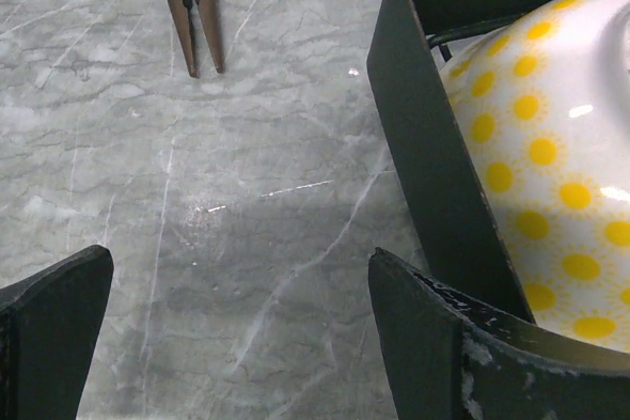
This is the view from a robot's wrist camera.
**The distance from the gripper fingertips to the beige flowered bowl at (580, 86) is what?
[A] 0.185 meters [B] 0.102 meters**
[B]

